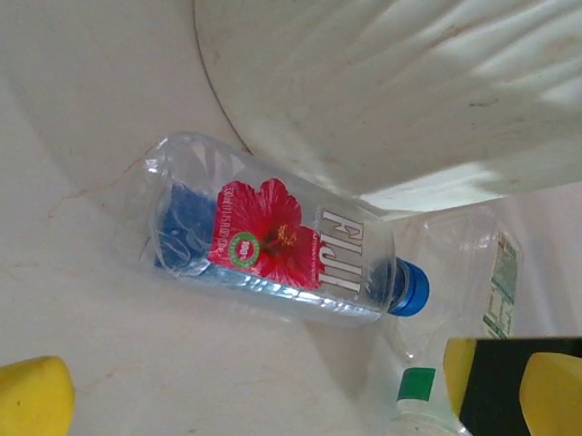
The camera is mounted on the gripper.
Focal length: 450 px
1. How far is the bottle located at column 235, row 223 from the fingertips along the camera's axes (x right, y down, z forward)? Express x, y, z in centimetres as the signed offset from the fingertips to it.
(-2.1, -3.0, 7.5)
